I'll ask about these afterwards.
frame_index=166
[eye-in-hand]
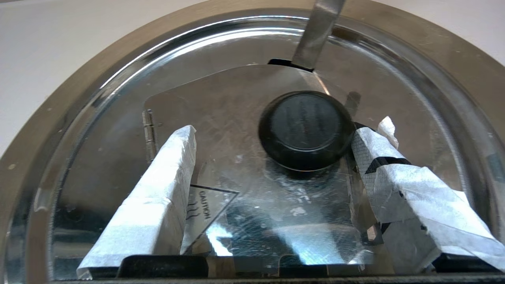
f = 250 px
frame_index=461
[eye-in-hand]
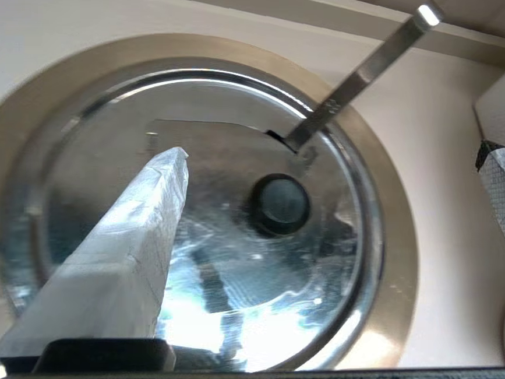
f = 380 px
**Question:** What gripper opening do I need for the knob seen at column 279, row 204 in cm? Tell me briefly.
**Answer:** 4 centimeters

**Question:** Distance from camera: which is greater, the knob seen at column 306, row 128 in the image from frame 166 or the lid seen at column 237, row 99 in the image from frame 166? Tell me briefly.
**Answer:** The lid is the farther one.

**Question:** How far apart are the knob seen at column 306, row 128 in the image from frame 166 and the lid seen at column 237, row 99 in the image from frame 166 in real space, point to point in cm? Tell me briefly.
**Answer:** Estimated: 5 centimeters.

